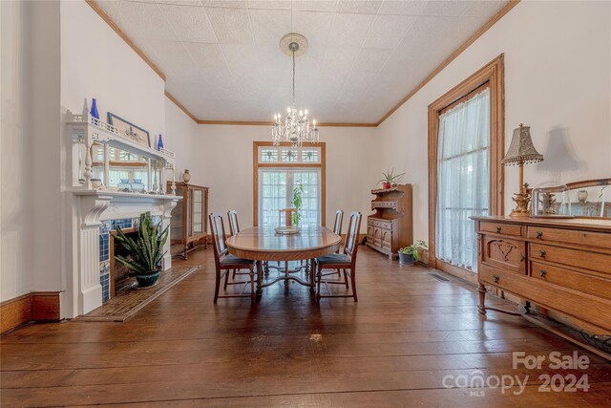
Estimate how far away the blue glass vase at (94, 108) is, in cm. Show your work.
Endpoints: (92, 98), (96, 119)
Actual size ~ 21.5 cm
Size in pixels = sqrt((96 - 92)**2 + (119 - 98)**2) = 21 px
Focal length ~ 240 px
Distance from the camera = focal length * actual size / size in pixels = 240 * 21.5 / 21 = 245.7 cm
